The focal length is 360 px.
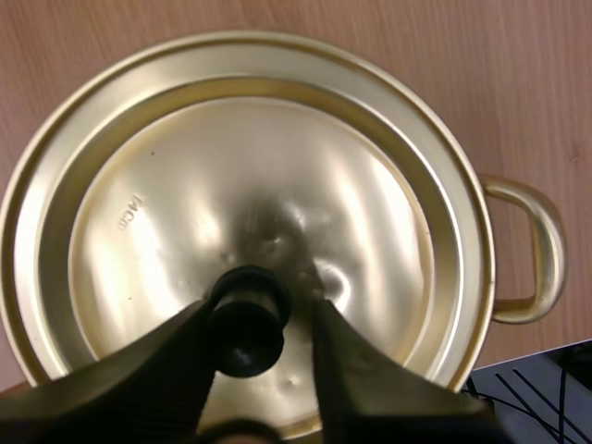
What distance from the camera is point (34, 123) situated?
0.184 metres

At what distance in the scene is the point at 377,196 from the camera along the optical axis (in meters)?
0.143

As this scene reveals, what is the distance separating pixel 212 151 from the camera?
0.139m

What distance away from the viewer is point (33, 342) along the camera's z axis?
136 millimetres

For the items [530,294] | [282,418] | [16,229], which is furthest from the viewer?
[530,294]

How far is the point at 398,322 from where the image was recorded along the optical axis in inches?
5.98

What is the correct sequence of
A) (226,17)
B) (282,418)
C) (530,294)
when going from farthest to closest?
(530,294) > (226,17) > (282,418)

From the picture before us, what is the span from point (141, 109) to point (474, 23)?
16.9 cm

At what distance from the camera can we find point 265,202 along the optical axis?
0.143 metres

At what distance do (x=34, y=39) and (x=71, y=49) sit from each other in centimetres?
1.7

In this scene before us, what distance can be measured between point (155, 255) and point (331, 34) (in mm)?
136

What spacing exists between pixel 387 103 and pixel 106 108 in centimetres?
10.2

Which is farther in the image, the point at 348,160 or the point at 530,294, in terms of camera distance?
the point at 530,294

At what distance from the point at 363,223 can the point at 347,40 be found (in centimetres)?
10.1

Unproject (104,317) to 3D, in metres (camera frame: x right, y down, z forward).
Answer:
(-0.081, 0.040, 0.146)

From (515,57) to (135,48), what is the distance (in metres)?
0.197

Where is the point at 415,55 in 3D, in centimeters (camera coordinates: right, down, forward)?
(5.9, -8.6, 18.6)

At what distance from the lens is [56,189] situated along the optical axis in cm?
13.2

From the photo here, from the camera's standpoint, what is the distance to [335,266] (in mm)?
148

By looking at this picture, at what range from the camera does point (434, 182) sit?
13.7cm

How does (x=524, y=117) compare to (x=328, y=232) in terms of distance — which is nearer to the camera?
(x=328, y=232)

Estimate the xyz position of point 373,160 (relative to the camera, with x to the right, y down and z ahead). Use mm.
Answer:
(28, -24, 141)
